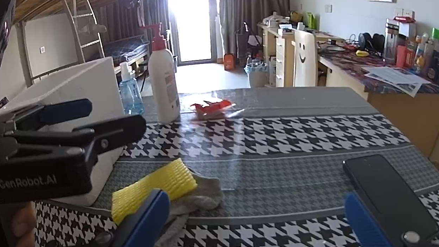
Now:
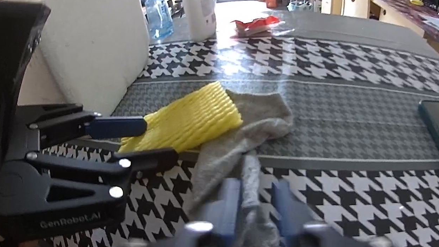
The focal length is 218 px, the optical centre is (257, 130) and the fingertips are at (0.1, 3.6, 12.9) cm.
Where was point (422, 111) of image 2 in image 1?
[345, 168]
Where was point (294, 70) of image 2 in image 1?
[242, 149]
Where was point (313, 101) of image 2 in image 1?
[256, 175]
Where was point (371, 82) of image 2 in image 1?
[304, 151]
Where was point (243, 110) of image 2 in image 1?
[197, 181]
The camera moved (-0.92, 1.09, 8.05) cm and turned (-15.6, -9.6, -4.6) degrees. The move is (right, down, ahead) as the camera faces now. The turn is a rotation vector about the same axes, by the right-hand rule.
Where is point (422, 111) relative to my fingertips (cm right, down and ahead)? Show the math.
In image 1: (345, 168)
Lens distortion: too large to triangulate
Estimated depth ≈ 18.1 cm
Right of the camera ≈ 17.6 cm
Down from the camera ≈ -2.0 cm
From the fingertips = (right, down, depth) - fingertips = (17.6, -2.0, 18.1) - (0.1, 3.6, 12.9) = (17.5, -5.6, 5.2) cm
Between the fingers? no
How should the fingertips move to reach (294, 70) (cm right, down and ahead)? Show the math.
In image 1: (242, 149)
Lens distortion: too large to triangulate
Estimated depth ≈ 24.9 cm
Right of the camera ≈ 4.4 cm
Down from the camera ≈ -7.1 cm
From the fingertips = (right, down, depth) - fingertips = (4.4, -7.1, 24.9) - (0.1, 3.6, 12.9) = (4.3, -10.7, 12.0) cm
Between the fingers? no
